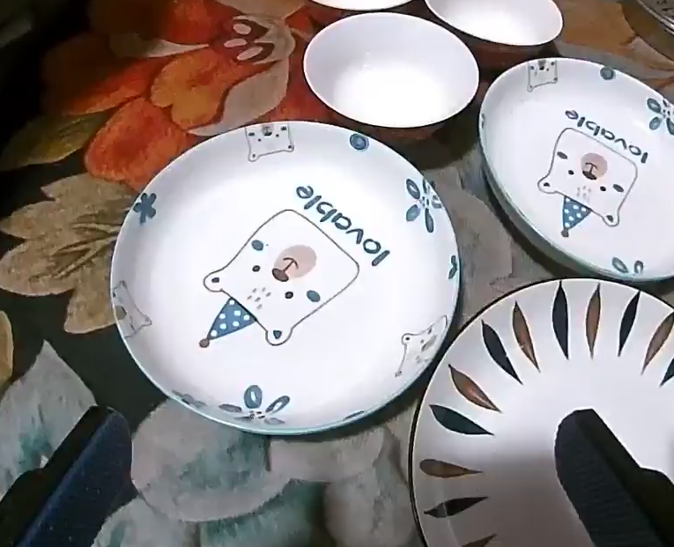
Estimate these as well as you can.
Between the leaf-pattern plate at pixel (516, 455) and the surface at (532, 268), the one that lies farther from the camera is the surface at (532, 268).
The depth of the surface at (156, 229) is 0.302m.
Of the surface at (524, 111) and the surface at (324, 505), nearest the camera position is the surface at (324, 505).
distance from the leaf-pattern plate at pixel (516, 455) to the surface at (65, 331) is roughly 0.263m
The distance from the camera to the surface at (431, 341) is 0.261m.
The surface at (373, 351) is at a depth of 0.283m.
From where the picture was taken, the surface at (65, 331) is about 0.294m away.
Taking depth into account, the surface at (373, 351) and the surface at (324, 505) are 0.084m apart.
